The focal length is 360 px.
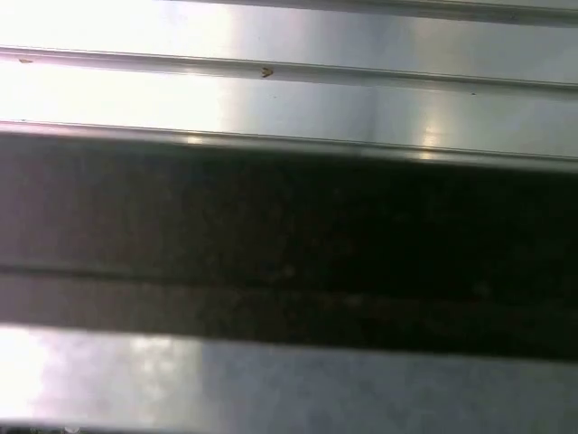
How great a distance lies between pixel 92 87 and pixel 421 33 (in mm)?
187

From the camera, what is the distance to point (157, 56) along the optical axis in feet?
0.653

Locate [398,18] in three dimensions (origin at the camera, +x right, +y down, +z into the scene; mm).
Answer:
(62, -112, 196)

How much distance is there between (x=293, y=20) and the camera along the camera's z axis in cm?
19.7

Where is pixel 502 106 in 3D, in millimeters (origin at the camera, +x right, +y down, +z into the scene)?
(123, -65, 202)

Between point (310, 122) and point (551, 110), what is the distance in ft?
0.452

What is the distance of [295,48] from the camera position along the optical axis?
19.8 cm

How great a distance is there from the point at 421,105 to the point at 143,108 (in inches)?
6.25

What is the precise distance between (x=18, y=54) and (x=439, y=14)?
0.235m

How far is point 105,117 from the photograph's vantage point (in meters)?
0.203

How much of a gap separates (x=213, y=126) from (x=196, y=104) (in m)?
0.016

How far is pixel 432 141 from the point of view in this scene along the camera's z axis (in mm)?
204

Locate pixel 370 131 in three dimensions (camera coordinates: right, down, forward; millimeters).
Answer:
(48, -51, 204)

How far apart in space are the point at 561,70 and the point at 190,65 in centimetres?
20.8

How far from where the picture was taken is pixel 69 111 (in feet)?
0.662

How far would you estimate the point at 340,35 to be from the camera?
19.8cm

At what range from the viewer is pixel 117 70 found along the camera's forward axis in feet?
0.660

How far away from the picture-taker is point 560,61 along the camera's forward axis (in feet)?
0.649
